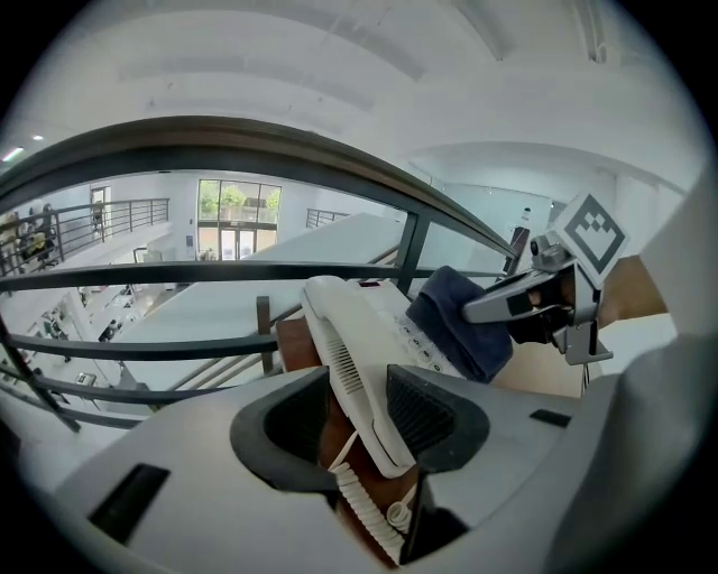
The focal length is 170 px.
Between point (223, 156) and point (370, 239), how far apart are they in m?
2.09

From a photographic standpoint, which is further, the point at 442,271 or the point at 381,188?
the point at 381,188

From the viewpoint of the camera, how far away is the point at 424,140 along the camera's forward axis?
2.70m

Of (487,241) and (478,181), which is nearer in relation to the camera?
(487,241)

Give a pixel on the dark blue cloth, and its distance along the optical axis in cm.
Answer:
(456,318), 18.1 cm

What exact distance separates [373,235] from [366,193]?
199.3cm

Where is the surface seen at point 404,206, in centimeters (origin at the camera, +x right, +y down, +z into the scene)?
(9.6, -18.0, 34.9)

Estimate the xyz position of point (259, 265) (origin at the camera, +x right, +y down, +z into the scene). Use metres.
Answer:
(-0.176, -0.040, 0.270)

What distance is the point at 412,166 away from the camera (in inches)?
161.45

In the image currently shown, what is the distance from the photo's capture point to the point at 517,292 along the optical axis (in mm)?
133

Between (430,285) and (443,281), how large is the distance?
0.069ft

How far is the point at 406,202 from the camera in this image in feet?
1.12

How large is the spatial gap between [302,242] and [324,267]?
5.075 feet

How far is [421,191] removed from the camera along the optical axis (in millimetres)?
325

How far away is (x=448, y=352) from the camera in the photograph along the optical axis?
0.18m

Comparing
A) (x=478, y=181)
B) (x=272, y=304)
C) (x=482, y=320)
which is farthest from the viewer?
(x=478, y=181)

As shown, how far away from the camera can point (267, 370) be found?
2.50 meters

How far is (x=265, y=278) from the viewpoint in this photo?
0.927 feet
